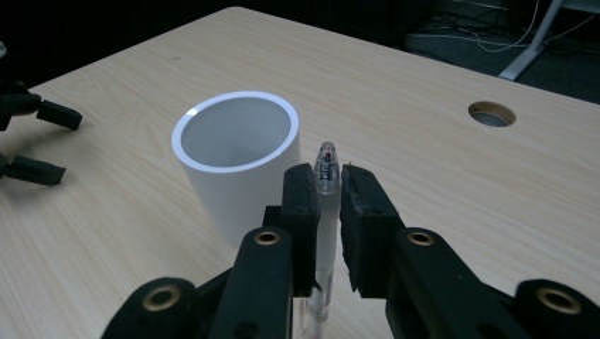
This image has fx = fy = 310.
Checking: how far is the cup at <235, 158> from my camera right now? Approx. 10.6 in
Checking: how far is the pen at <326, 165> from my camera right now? Approx. 3.7 in
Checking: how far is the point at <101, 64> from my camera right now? Approx. 19.7 in
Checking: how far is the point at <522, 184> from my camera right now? Approx. 11.0 in
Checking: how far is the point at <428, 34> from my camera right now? Approx. 74.4 in
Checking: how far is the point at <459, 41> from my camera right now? Approx. 71.2 in
